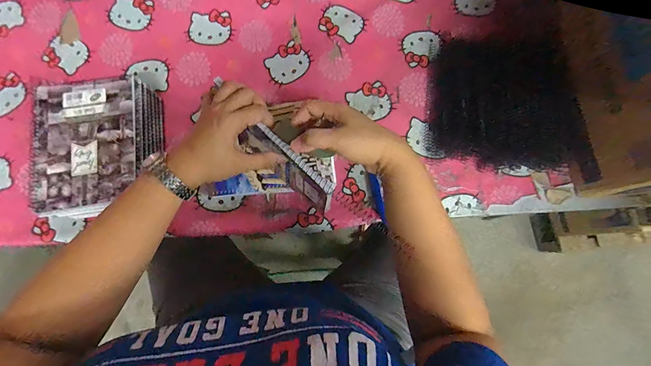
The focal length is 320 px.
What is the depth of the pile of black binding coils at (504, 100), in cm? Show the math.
Opposite edges: (429, 120), (584, 120)
Actual size ~ 26.3 cm
Apparent size = 584 - 429 = 155 px
Depth = focal length * actual size / apparent size = 320 * 26.3 / 155 = 54.3 cm
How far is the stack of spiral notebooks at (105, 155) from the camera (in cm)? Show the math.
Opposite edges: (94, 81), (94, 216)
Actual size ~ 21.6 cm
Apparent size = 216 - 81 = 135 px
Depth = focal length * actual size / apparent size = 320 * 21.6 / 135 = 51.2 cm
